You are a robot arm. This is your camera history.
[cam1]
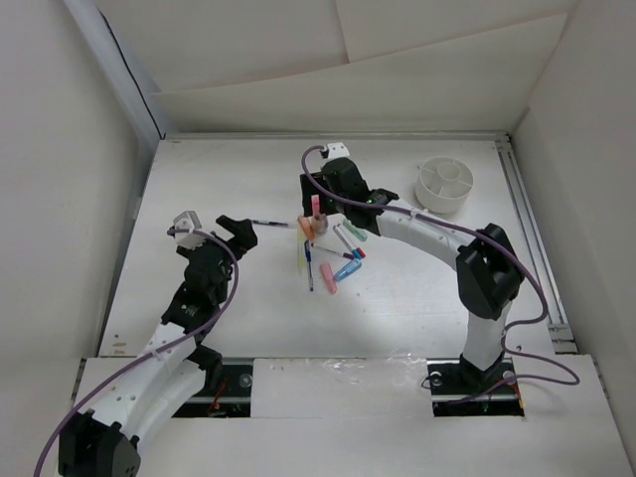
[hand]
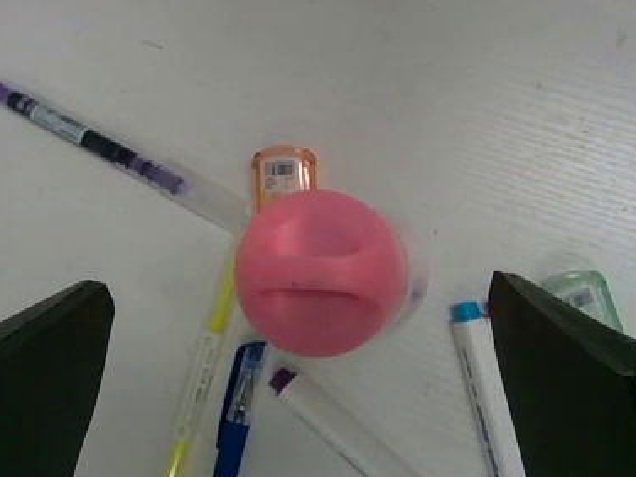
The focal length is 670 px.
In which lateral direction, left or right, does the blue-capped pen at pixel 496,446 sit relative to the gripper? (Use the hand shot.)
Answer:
right
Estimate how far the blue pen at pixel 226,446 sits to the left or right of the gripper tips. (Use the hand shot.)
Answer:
left by 3.5 cm
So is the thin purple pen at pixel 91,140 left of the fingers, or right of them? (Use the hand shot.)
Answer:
left
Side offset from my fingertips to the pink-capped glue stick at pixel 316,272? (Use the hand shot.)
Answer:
right by 0.4 cm
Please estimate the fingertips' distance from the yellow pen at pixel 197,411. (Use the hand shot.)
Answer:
16.1 cm
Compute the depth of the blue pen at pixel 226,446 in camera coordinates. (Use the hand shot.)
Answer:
27.9 cm
